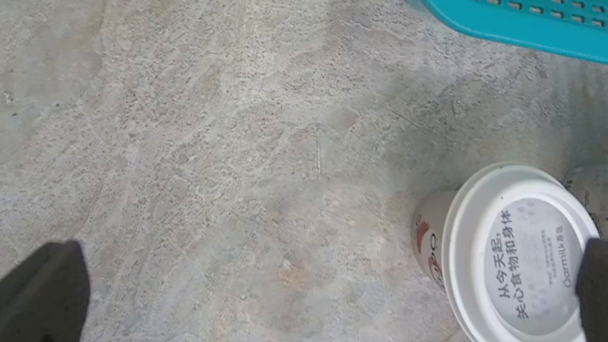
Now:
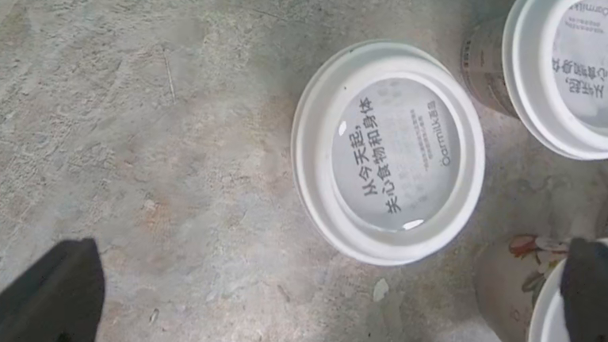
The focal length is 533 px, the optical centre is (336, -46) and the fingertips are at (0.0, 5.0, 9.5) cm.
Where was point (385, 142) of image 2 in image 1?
[519, 253]
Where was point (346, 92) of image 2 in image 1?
[501, 202]
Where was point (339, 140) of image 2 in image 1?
[487, 242]
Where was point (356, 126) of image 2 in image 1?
[497, 233]
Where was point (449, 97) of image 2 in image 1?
[580, 226]
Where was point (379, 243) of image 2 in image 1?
[516, 341]
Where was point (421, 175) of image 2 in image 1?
[546, 290]
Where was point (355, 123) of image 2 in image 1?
[496, 230]
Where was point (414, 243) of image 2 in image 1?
out of view
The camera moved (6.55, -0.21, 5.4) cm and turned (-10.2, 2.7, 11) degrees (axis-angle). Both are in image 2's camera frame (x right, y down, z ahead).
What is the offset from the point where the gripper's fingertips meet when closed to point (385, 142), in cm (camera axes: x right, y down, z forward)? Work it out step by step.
In image 1: (519, 253)
Lens distortion: small
With the camera's turn undone = (519, 253) rotated by (10.2, -2.7, -11) degrees = (520, 102)
Parallax in x = 520 - 385 = 135 px
Pixels from centre = 520 - 336 = 184 px
Depth = (focal length * move right - pixels from centre * move ahead) / parallax = (533 * 6.55 - 184 * 5.4) / 135 = (3491.15 - 993.6) / 135 = 2497.55 / 135 = 18.5 cm
Right of the camera ≈ 1.7 cm
Down from the camera ≈ 6.1 cm
From the fingertips = (right, down, depth) - fingertips = (1.7, 6.1, 18.5) - (0.0, 5.0, 9.5) = (1.7, 1.1, 9.0) cm
Between the fingers? no
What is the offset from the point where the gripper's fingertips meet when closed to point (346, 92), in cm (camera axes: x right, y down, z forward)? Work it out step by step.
In image 1: (501, 202)
Lens distortion: small
With the camera's turn undone = (501, 202) rotated by (10.2, -2.7, -11) degrees = (498, 62)
Parallax in x = 498 - 346 = 152 px
Pixels from centre = 498 - 336 = 162 px
Depth = (focal length * move right - pixels from centre * move ahead) / parallax = (533 * 6.55 - 162 * 5.4) / 152 = (3491.15 - 874.8) / 152 = 2616.35 / 152 = 17.2 cm
Right of the camera ≈ 0.3 cm
Down from the camera ≈ 4.2 cm
From the fingertips = (right, down, depth) - fingertips = (0.3, 4.2, 17.2) - (0.0, 5.0, 9.5) = (0.3, -0.8, 7.7) cm
Between the fingers? no
